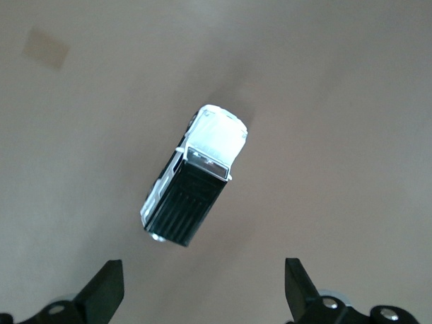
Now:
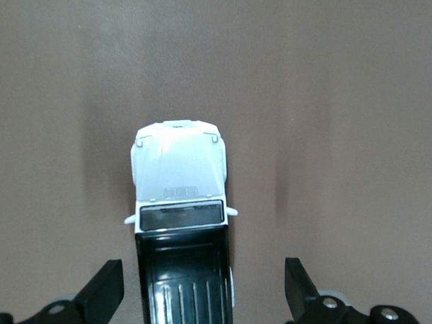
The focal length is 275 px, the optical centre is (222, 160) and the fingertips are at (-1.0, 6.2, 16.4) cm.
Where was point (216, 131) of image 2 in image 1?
[246, 132]
